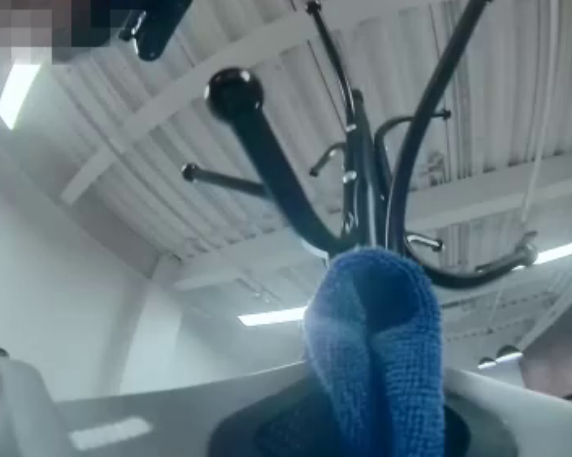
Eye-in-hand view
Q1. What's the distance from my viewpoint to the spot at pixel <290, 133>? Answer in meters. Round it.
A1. 1.86 meters

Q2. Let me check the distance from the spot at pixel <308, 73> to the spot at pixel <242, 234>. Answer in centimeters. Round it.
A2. 187 centimeters

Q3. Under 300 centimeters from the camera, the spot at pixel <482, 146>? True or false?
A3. true

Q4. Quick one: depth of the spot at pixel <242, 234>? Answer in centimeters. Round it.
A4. 290 centimeters

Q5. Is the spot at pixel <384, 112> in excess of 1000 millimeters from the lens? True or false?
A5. true

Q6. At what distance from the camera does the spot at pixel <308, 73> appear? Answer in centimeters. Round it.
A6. 150 centimeters

